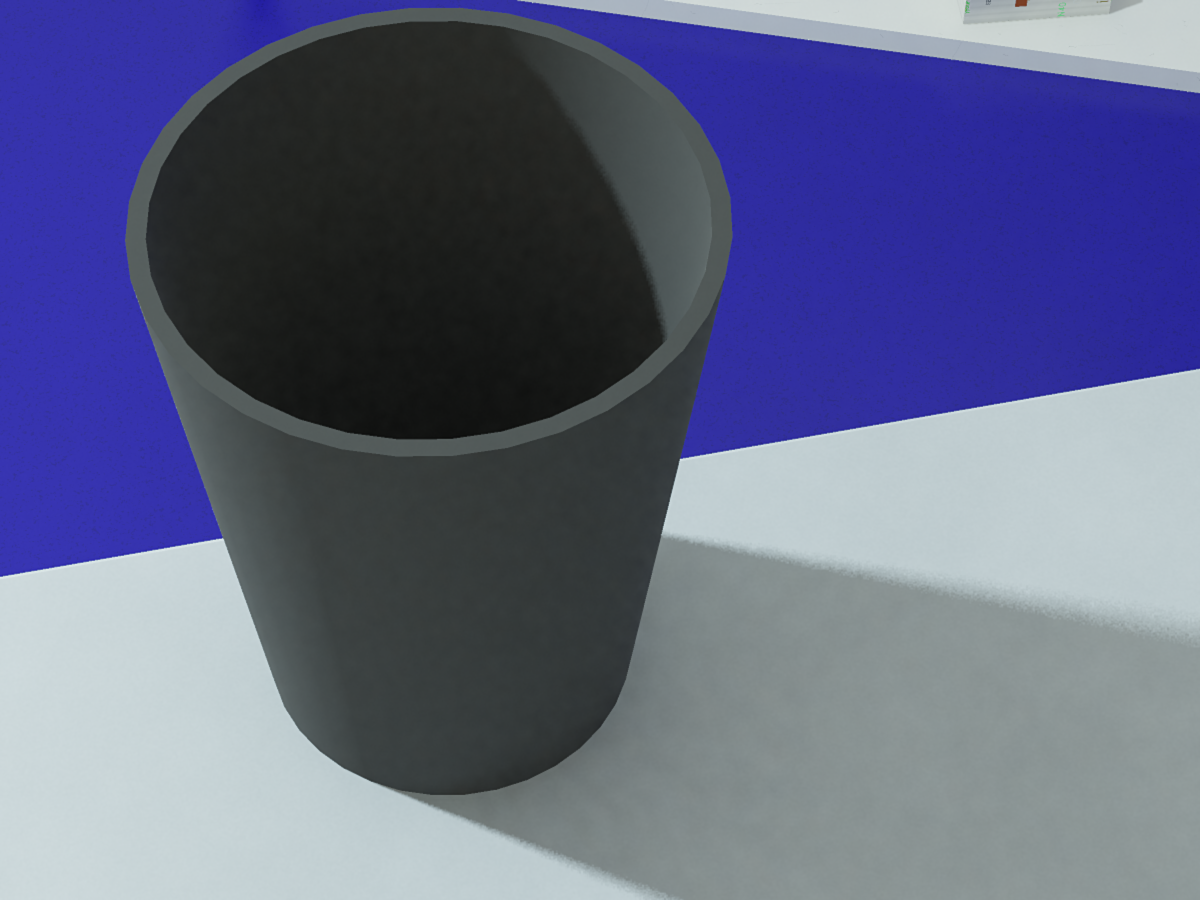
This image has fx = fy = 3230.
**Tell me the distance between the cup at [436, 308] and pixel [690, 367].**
roughly 84 mm

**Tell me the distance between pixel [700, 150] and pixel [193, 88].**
roughly 1229 mm

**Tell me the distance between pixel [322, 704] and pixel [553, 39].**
roughly 115 mm

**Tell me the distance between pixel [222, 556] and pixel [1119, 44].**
roughly 1189 mm

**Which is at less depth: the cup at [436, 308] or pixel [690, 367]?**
pixel [690, 367]

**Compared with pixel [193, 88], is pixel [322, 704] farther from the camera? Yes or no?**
no

